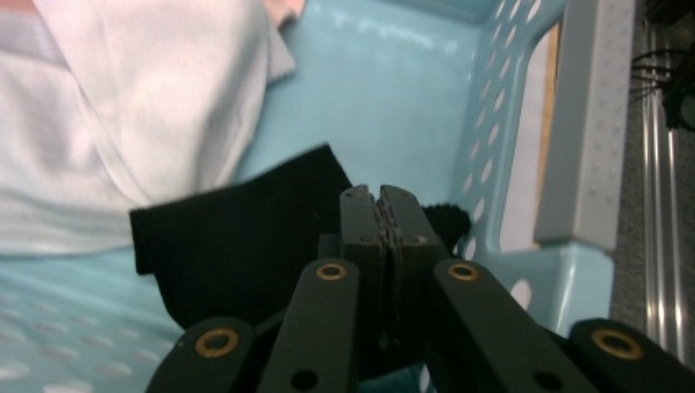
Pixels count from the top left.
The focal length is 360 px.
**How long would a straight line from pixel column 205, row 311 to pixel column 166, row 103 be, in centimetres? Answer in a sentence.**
In the real scene, pixel column 205, row 311 and pixel column 166, row 103 are separated by 8.1 centimetres, point to point.

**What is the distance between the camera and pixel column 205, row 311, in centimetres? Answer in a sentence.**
In camera coordinates, pixel column 205, row 311 has a depth of 13.0 centimetres.

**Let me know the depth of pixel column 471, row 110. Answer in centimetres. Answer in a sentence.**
The estimated depth of pixel column 471, row 110 from the camera is 16.8 centimetres.

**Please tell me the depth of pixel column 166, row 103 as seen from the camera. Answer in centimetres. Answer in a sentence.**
Relative to the camera, pixel column 166, row 103 sits at a depth of 13.8 centimetres.

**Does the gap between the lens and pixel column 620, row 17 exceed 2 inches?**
Yes.

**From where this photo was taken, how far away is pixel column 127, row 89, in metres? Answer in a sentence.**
The depth of pixel column 127, row 89 is 0.137 metres.

